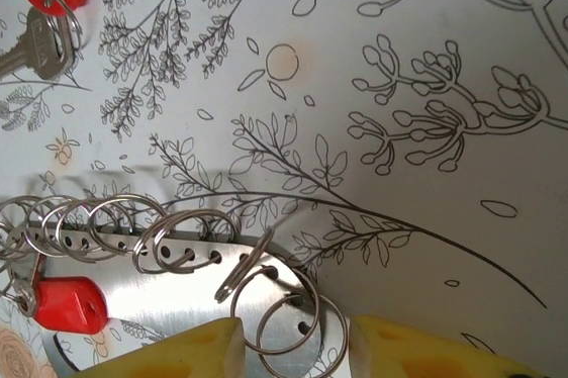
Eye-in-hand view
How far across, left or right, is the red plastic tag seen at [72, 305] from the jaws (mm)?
left 85 millimeters
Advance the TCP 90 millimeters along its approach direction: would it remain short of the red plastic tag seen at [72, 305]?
no
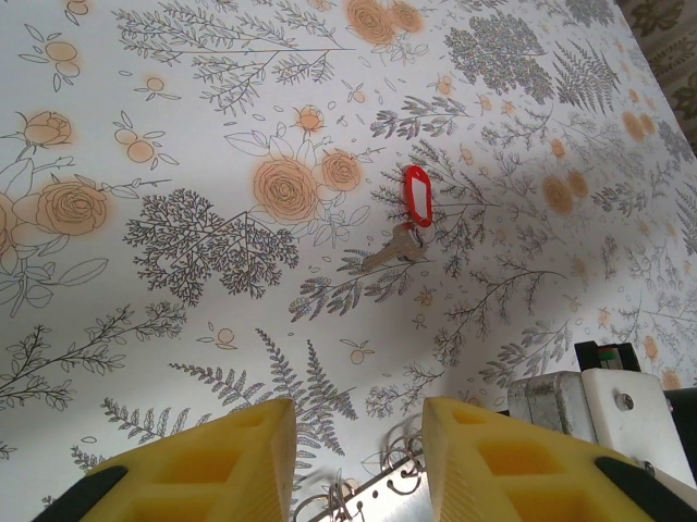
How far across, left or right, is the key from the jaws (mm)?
right 31 millimeters
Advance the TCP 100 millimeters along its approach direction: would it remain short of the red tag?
yes
